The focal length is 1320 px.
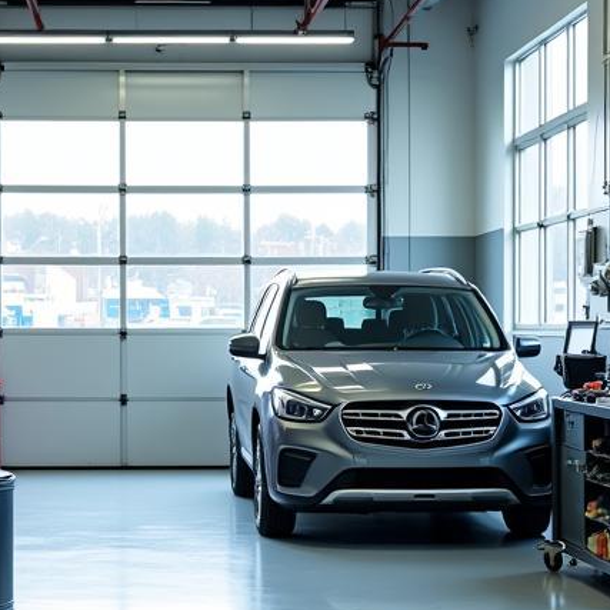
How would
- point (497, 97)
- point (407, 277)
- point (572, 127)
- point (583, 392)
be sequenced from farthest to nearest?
point (497, 97)
point (572, 127)
point (407, 277)
point (583, 392)

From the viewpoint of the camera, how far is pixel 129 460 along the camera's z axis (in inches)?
495

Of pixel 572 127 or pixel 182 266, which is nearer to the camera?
pixel 572 127

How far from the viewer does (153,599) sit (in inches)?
243

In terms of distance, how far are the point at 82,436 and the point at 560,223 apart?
4.92 m

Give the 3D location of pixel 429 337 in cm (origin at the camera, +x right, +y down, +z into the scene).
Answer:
(78, 21, 847)

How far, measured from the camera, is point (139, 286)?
41.7 ft

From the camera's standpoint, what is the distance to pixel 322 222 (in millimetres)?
12983

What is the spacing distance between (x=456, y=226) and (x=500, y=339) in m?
4.74

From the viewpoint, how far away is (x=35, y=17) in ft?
38.3

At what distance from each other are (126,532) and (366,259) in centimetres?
529

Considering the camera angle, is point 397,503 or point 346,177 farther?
point 346,177

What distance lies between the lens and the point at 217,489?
10.9m

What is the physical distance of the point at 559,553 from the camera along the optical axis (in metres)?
6.98

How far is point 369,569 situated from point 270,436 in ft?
3.52

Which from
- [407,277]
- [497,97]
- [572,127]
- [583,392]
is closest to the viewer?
[583,392]

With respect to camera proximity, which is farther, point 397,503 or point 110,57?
point 110,57

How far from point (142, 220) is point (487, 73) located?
3.52 meters

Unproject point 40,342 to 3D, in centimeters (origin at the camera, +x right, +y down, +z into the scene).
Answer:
(-254, 35, 1253)

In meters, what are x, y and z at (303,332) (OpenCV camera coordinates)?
(-0.01, 0.17, 8.42)

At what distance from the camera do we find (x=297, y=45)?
1224 centimetres

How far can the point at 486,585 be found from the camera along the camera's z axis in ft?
21.9

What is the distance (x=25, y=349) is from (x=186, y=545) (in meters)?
5.16
